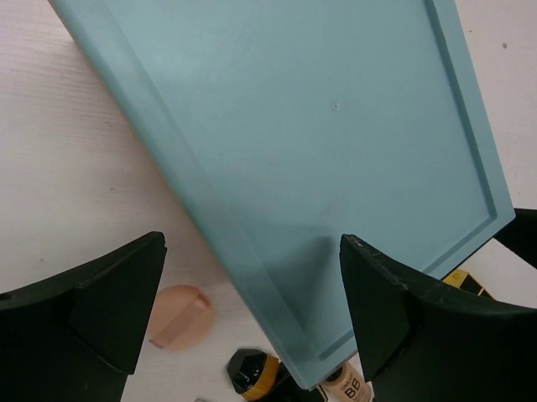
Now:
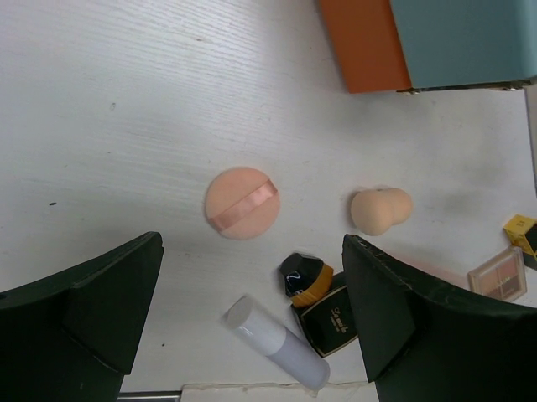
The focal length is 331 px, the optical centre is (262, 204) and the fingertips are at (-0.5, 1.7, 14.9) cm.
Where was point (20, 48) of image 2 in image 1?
out of view
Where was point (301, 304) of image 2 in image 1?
[252, 399]
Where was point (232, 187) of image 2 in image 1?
[165, 309]
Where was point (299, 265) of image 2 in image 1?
[242, 364]
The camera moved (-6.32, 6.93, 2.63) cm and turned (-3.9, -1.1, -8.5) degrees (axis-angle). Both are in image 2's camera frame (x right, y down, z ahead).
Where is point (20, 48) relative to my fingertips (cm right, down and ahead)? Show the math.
Same point in image 1: out of view, so can't triangulate
Depth by eye ≈ 20.2 cm
Right of the camera ≈ -15.0 cm
Down from the camera ≈ -9.6 cm
From the fingertips = (right, down, depth) - fingertips = (-15.0, -9.6, 20.2) - (-0.5, 1.7, 14.9) = (-14.5, -11.3, 5.3) cm
Between the fingers? no
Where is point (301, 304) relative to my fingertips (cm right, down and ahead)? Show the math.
Same point in image 1: (252, 399)
Lens distortion: small
With the camera's turn undone = (252, 399) rotated by (3.9, 1.1, 8.5) degrees = (233, 367)
Parallax in x = 233 - 301 = -68 px
Pixels from centre = 233 - 262 = -29 px
Depth = (focal length · move right - pixels from centre · move ahead) / parallax = (331 · (-6.32) - (-29) · 2.63) / (-68) = (-2091.92 - (-76.27)) / (-68) = -2015.65 / (-68) = 29.6 cm
Right of the camera = (x - centre x) · depth / focal length = (301 - 262) · 29.6 / 331 = 3.5 cm
Down from the camera = (y - centre y) · depth / focal length = (304 - 204) · 29.6 / 331 = 8.9 cm
From the fingertips = (right, down, depth) - fingertips = (3.5, 8.9, 29.6) - (-0.5, 1.7, 14.9) = (4.0, 7.2, 14.7) cm
Between the fingers? no
